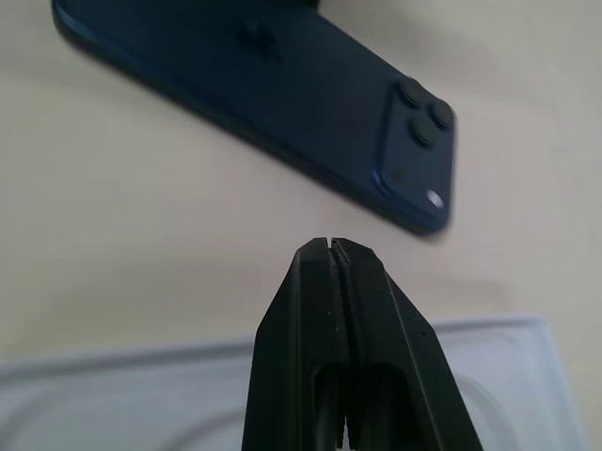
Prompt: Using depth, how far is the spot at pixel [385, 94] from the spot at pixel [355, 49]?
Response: 25 mm or so.

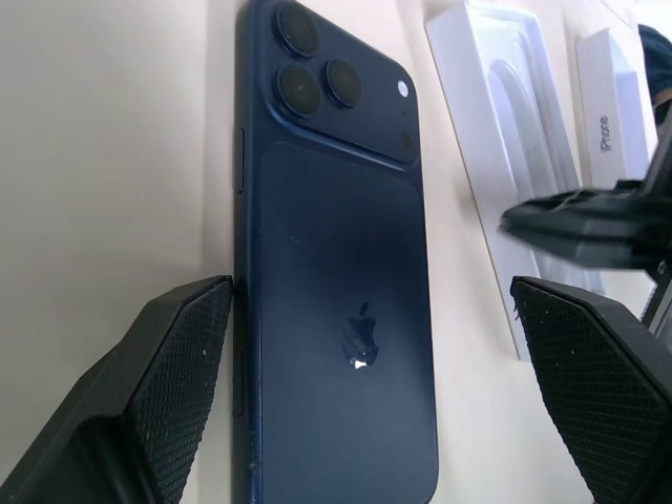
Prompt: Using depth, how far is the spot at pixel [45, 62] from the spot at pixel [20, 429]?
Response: 71 mm or so.

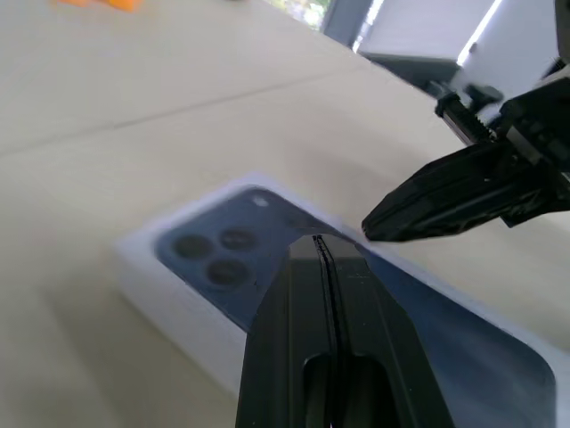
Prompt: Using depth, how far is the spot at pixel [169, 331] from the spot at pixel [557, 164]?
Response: 164 mm or so.

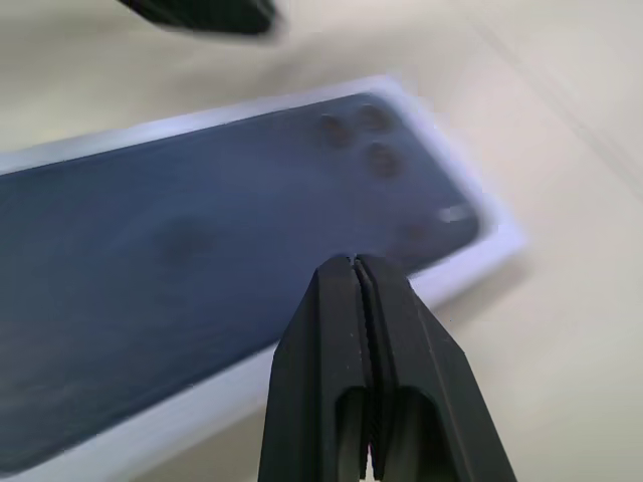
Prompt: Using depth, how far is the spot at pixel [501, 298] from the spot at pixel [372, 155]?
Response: 70 mm or so.

